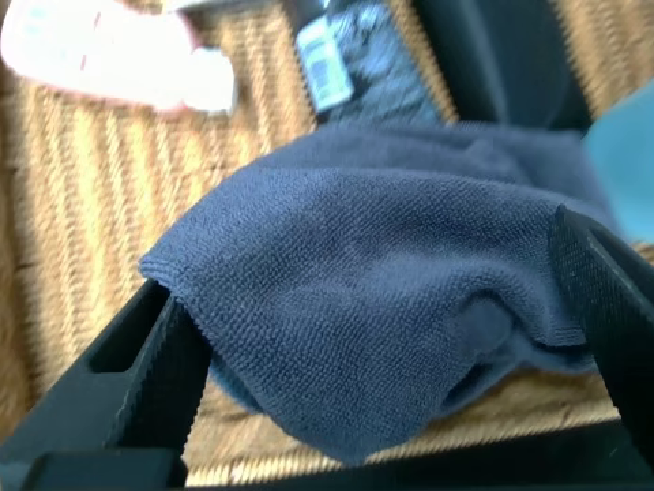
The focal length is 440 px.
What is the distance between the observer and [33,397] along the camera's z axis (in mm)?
245

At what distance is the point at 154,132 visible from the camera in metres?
0.250

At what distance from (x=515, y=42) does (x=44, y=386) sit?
0.985 feet

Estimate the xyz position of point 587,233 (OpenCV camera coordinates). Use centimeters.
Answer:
(6.0, -0.3, 9.8)

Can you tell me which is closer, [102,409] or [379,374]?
[102,409]

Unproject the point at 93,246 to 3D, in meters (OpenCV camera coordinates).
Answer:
(-0.127, 0.000, 0.248)

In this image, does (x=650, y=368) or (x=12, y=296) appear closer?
(x=650, y=368)

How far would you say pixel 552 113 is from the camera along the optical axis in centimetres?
20.2

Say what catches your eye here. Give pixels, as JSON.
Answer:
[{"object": "grey cloth", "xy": [376, 300]}]

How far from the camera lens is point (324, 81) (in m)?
0.212

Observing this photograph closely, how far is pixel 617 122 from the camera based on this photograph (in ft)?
0.609

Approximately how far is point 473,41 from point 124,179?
0.645ft

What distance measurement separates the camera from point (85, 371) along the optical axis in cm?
7.7

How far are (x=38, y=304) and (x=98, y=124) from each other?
0.341ft

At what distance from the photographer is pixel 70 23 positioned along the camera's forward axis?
22.0cm

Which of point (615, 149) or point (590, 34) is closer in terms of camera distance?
point (615, 149)

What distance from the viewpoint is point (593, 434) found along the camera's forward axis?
220mm

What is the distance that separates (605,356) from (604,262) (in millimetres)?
20
